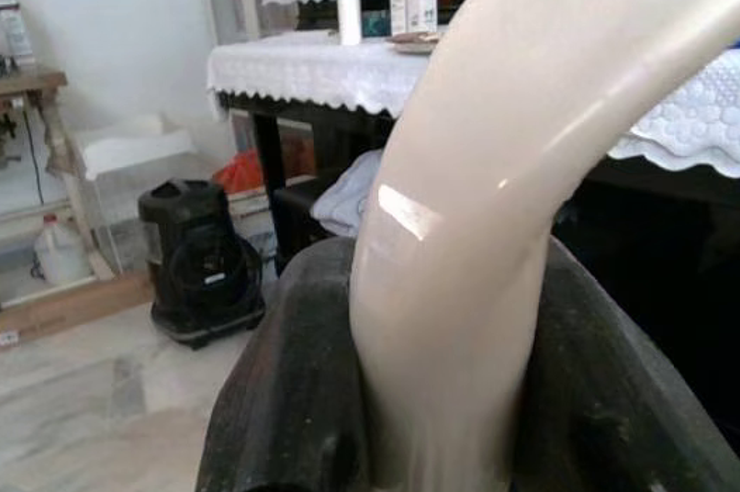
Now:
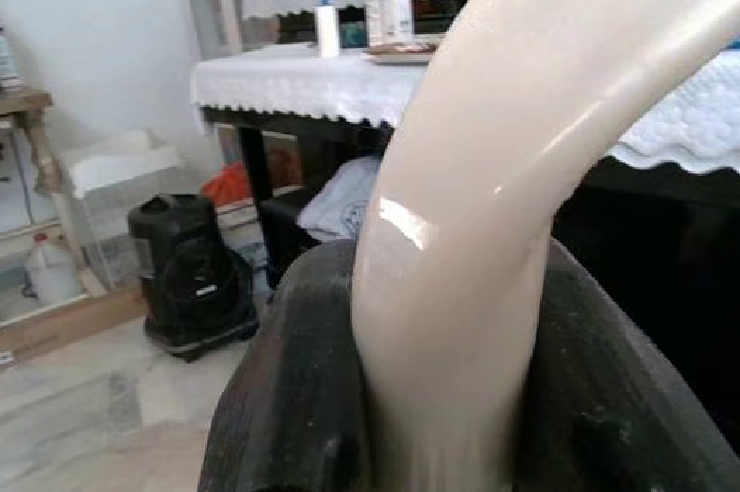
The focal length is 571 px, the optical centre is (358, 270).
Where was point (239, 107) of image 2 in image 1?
[256, 94]
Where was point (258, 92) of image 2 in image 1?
[275, 78]
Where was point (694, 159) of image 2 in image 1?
[730, 162]
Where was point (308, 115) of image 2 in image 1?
[326, 104]
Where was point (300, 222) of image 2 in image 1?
[313, 213]
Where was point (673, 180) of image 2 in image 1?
[706, 183]
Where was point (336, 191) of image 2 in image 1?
[352, 183]
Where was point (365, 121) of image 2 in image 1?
[384, 112]
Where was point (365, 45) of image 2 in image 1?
[387, 34]
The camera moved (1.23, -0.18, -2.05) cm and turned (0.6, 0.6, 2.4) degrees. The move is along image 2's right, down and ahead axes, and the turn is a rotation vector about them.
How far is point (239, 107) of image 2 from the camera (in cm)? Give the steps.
Same point in image 1: (256, 94)
Lens distortion: small
Corrected for the turn = (256, 94) rotated by (-0.6, -0.6, -2.4) degrees = (243, 105)
Shift in x = 243 - 239 = 4 px, too small to triangulate
Depth ≈ 136.1 cm
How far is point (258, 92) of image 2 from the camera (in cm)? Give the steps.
Same point in image 1: (275, 78)
Lens distortion: small
Corrected for the turn = (275, 78) rotated by (-0.6, -0.6, -2.4) degrees = (261, 88)
Shift in y = 88 - 92 = -4 px, too small to triangulate
Depth ≈ 127.8 cm
